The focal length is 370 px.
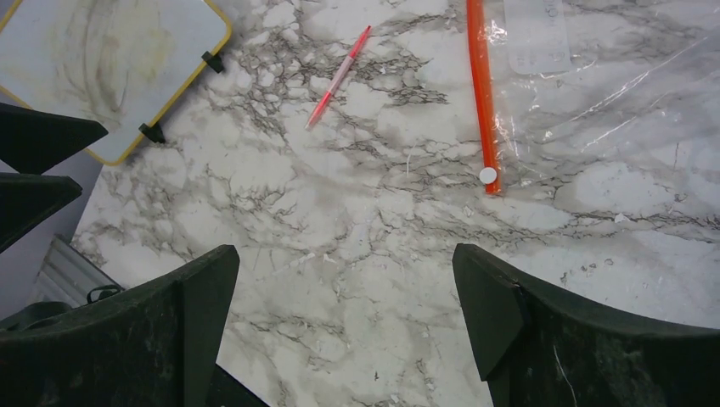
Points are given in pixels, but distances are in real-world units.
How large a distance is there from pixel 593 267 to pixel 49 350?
340 mm

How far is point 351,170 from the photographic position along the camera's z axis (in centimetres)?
41.4

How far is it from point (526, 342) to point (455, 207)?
0.906ft

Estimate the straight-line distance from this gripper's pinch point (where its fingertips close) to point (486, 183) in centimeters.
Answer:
22.5

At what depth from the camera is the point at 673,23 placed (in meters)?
0.308

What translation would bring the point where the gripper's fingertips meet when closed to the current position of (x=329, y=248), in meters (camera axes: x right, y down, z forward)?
(-0.030, 0.029, 0.258)

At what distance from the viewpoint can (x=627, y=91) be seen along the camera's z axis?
0.312m

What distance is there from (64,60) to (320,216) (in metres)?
0.429

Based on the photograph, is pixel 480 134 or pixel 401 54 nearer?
pixel 480 134

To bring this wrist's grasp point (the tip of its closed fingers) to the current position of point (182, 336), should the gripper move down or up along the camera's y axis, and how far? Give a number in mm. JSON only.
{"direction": "down", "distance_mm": 18}

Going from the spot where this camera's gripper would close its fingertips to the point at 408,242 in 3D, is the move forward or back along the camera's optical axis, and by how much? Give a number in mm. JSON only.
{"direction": "forward", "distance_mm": 220}

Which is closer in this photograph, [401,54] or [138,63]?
[401,54]

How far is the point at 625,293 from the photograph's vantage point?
286 millimetres

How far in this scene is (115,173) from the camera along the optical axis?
0.608 m

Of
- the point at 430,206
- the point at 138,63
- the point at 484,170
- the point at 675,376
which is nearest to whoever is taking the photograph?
the point at 675,376

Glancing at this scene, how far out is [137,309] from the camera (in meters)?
0.083

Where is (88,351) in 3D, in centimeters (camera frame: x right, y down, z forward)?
(-5.0, 2.7, 6.6)

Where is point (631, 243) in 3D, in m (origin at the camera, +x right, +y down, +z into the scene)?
(0.214, 0.030, 0.291)

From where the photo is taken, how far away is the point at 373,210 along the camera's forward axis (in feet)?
1.290

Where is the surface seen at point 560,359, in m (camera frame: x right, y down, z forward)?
(0.040, 0.031, 0.073)

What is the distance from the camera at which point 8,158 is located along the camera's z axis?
280mm

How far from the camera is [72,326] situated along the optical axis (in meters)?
0.071

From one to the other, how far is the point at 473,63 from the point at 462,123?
0.065m

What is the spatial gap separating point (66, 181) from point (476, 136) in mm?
327

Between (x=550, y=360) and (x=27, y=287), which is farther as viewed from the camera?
(x=27, y=287)

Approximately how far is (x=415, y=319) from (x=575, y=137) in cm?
22.0

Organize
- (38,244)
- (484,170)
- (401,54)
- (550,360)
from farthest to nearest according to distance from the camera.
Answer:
(38,244)
(401,54)
(484,170)
(550,360)
